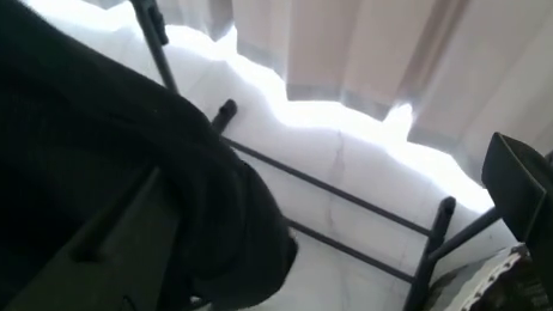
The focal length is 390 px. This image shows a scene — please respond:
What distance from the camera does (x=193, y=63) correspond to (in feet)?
4.168

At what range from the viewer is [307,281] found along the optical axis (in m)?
0.973

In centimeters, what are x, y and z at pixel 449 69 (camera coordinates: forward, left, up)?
(92.0, -42.6, 21.1)

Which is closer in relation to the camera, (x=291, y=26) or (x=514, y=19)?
(x=514, y=19)

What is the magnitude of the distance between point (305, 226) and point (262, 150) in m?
0.260

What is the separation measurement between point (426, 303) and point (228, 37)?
38.53 inches

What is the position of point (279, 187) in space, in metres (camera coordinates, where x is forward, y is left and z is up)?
(1.089, -0.010, -0.088)

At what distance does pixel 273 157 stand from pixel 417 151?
42.4 centimetres

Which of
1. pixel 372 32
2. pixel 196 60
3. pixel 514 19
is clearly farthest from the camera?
pixel 196 60

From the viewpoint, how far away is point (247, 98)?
121.8 centimetres

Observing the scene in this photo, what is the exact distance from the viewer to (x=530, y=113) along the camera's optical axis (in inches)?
34.91

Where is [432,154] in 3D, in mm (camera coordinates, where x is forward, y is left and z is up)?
(1115, -463, 2)

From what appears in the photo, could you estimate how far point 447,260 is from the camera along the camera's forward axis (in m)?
0.941

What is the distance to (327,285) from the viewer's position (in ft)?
3.175

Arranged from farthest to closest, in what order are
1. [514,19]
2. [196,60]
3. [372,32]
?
[196,60], [372,32], [514,19]

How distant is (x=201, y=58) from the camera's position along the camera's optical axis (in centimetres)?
128.0

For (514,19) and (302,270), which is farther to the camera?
(302,270)

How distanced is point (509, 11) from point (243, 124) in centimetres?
74.4

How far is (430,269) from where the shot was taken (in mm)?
954

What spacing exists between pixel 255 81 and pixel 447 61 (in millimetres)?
584

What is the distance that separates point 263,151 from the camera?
3.742 feet

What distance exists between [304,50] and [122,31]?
642 mm

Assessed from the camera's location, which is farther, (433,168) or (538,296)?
(433,168)
